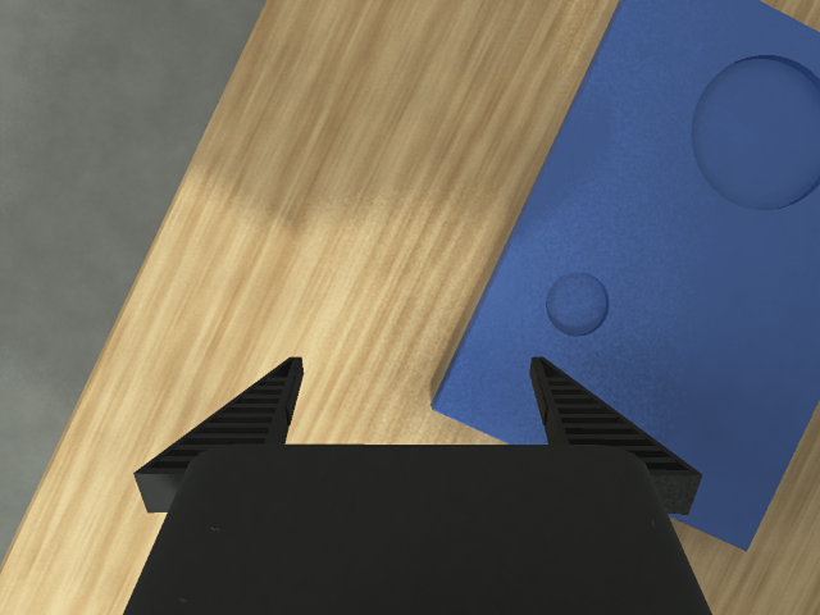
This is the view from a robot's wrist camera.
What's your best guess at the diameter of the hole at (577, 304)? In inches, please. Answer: 0.9
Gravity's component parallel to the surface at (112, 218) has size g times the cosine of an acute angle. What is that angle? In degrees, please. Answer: 90
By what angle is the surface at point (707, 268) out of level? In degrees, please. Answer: 0
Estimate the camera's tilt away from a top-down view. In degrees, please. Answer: 4
